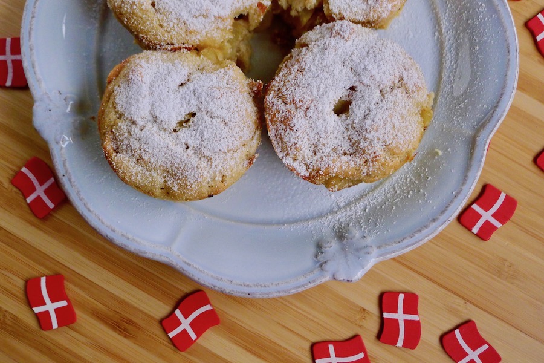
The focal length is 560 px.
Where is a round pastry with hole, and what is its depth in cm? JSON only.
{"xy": [346, 106], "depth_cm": 26.7}
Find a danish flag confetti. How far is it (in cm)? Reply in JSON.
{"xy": [190, 320], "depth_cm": 29.9}
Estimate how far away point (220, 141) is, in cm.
25.8
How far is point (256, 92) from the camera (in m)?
0.271
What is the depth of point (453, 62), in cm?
30.5
